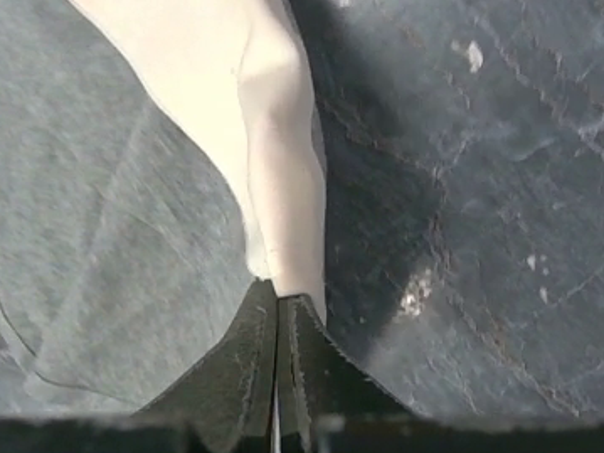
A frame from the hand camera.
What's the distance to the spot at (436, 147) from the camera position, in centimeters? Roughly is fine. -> 21 centimeters
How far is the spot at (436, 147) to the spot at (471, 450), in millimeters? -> 178 millimeters
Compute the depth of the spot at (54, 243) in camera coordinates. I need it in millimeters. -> 269 millimeters
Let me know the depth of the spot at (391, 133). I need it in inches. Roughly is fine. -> 8 inches
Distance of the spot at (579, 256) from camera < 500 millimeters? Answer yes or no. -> Yes
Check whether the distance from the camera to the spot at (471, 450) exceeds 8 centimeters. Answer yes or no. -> No
